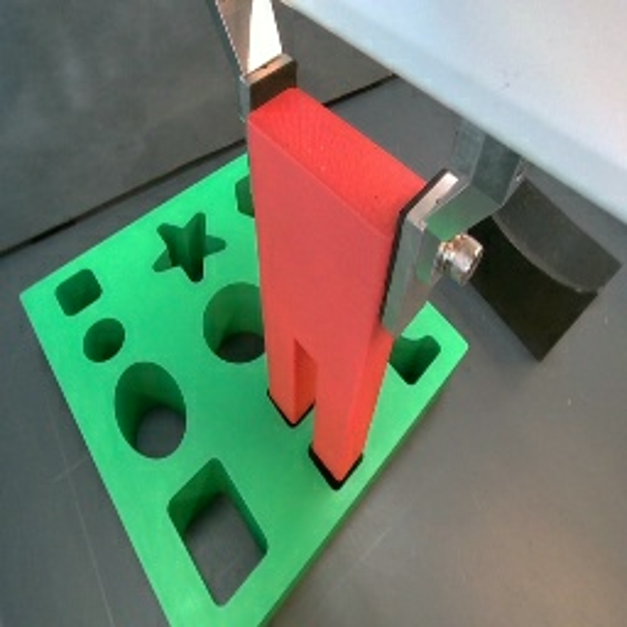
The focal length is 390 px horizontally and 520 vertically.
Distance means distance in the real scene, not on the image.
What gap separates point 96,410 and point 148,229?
0.387 ft

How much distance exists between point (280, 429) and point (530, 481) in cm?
19.8

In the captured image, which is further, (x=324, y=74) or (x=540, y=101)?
(x=324, y=74)

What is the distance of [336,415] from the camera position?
18.4 cm

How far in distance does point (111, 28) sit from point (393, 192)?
1.204 ft

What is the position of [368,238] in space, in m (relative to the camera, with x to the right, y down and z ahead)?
(0.018, -0.017, 0.113)

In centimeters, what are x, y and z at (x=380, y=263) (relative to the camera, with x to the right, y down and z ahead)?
(2.2, -1.2, 11.4)

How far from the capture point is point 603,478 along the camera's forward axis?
297mm

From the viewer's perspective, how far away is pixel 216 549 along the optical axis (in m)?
0.250

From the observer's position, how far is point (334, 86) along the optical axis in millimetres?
479

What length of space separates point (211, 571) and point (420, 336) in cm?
18.5

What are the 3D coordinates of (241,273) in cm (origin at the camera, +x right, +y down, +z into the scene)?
(-4.9, -2.5, 29.2)

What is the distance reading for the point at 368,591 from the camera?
248mm

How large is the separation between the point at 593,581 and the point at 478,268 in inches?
7.92

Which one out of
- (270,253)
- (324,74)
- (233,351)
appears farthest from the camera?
(324,74)

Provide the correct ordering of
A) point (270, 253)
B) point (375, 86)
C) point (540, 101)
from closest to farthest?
point (540, 101)
point (270, 253)
point (375, 86)

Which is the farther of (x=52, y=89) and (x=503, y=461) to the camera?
(x=52, y=89)

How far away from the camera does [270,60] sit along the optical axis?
13.5cm

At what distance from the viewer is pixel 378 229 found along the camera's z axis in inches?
4.30

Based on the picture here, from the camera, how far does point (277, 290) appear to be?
0.171 metres

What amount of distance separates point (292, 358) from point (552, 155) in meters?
0.144

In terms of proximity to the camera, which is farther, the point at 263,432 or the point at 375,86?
the point at 375,86

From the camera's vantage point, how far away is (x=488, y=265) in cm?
35.1
